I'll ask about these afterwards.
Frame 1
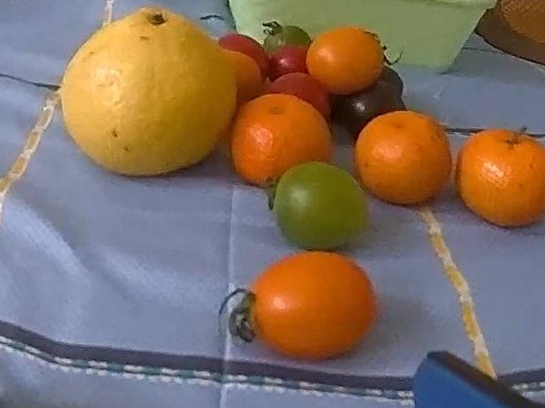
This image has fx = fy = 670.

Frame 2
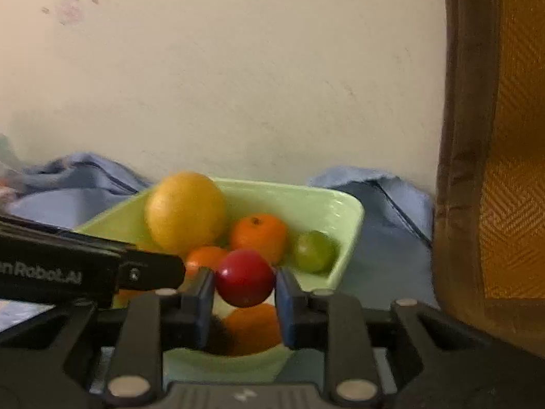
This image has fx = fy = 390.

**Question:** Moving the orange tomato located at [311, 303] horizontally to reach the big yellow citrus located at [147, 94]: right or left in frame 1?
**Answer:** left

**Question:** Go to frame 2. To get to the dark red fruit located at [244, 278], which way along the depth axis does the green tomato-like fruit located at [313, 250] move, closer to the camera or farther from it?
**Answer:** closer

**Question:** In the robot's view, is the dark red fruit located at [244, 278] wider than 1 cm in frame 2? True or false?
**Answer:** true

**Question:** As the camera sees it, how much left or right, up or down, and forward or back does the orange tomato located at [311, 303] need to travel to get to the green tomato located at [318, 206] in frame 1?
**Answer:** right 0.8 cm, then up 2.5 cm, then forward 4.2 cm

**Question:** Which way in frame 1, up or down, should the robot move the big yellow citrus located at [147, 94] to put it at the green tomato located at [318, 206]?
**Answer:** down

